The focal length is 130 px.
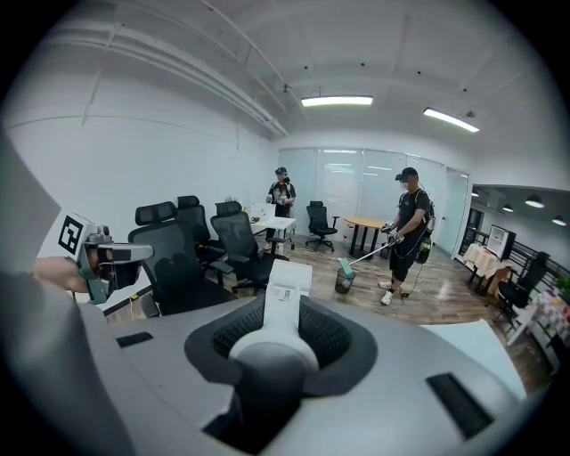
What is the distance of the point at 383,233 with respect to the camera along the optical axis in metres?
2.753

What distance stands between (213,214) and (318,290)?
200.3 cm

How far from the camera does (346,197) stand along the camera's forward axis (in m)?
3.014

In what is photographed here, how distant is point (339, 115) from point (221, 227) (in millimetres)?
3672

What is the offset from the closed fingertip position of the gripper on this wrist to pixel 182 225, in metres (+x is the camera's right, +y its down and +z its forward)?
(-0.854, -0.095, 0.864)

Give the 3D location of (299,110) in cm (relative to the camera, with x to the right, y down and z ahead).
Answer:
(40.0, -317.2, 284.7)

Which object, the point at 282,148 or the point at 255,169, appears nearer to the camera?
the point at 255,169

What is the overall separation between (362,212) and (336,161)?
137.3cm

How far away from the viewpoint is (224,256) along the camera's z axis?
7.085ft

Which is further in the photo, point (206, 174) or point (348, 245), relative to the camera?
point (348, 245)

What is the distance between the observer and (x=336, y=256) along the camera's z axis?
251.1cm

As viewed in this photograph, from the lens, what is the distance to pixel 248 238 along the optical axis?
5.150 ft

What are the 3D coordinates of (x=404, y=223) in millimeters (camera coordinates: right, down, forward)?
(1357, -76, 1219)

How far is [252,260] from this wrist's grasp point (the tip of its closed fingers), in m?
1.397

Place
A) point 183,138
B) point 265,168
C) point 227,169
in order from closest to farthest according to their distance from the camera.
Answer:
point 183,138, point 227,169, point 265,168

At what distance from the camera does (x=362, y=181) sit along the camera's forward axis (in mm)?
2789

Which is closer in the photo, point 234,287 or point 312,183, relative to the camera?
point 234,287

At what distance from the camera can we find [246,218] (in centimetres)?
164.8

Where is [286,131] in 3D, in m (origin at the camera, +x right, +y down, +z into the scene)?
(0.044, -2.470, 2.893)

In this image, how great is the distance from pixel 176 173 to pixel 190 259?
1.281 m

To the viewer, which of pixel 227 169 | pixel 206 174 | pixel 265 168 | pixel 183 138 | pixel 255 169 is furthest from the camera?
pixel 265 168

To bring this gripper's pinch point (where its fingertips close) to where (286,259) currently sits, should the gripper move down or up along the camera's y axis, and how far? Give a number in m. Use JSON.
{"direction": "down", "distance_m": 0.266}

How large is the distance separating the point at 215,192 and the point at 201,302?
1.815 meters

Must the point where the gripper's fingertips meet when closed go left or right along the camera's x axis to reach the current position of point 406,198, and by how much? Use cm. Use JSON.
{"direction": "right", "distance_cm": 141.1}

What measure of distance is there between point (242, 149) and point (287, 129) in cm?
155.3

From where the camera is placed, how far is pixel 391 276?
1.830m

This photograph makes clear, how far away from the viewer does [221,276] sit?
101.2cm
